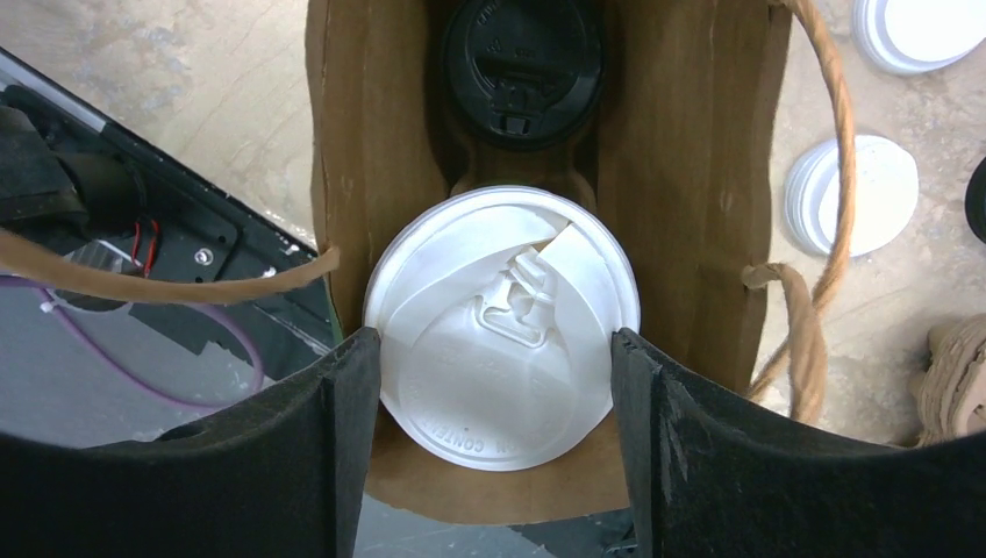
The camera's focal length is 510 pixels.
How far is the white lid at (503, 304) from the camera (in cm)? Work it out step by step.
Real size ≈ 8.8 cm
Edges: (451, 460), (542, 190)
Size in pixels = √((542 − 451)² + (460 − 190)²) = 285 px
Distance = focal length × real size / size in pixels = 510 × 8.8 / 285 = 15.7 cm
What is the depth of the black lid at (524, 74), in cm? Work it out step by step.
Real size ≈ 8.0 cm
Edges: (445, 74), (601, 74)
Size in pixels = 601 − 445 = 156 px
Distance = focal length × real size / size in pixels = 510 × 8.0 / 156 = 26.2 cm
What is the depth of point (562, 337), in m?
0.149
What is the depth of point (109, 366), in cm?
42.5
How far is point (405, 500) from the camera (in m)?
0.166
